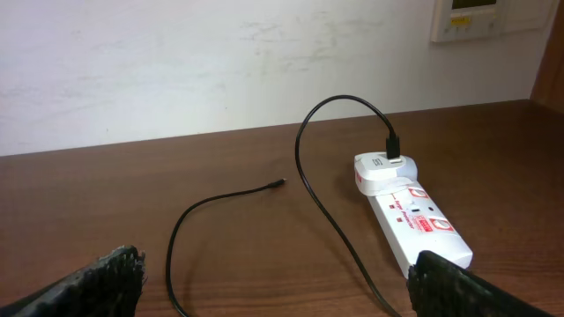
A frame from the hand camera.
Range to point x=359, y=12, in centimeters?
It's roughly 52.4 centimeters from the lens.
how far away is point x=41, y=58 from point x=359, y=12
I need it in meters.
Somewhere around 0.603 meters.
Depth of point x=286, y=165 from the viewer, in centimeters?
The depth is 47.9 centimeters.
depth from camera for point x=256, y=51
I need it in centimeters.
55.0 centimeters.
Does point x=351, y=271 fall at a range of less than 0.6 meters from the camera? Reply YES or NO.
YES.
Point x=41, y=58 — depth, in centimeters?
Maybe 53.8 centimeters.
